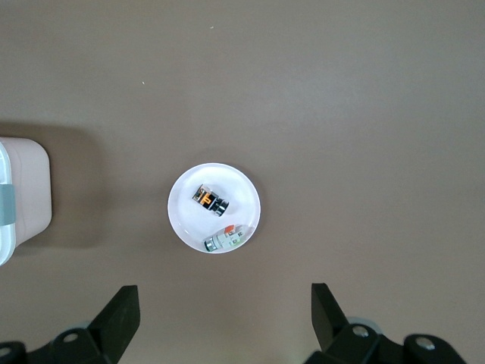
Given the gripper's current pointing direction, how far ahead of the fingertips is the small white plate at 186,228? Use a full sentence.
In the gripper's forward direction, the gap from the tips to the small white plate at 186,228 measures 16.8 inches.
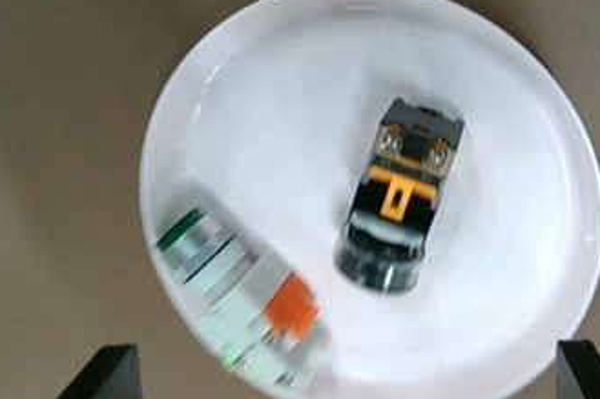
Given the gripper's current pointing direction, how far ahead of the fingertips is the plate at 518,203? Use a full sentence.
In the gripper's forward direction, the gap from the tips to the plate at 518,203 measures 4.3 inches.
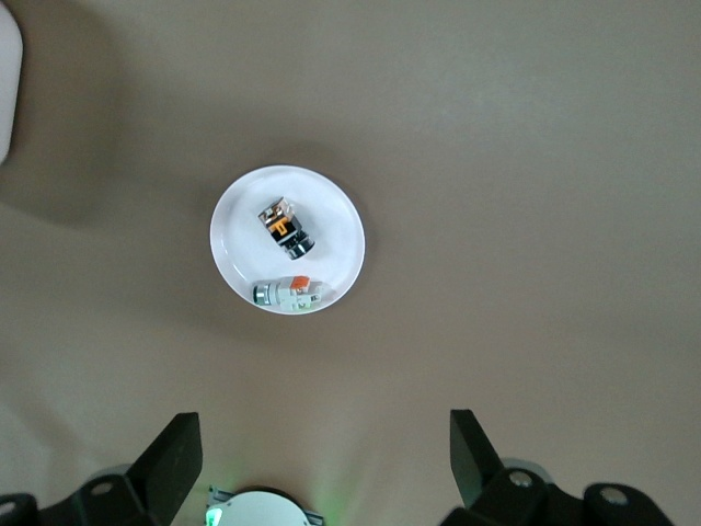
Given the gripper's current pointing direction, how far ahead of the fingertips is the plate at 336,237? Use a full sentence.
In the gripper's forward direction, the gap from the tips to the plate at 336,237 measures 13.8 inches.
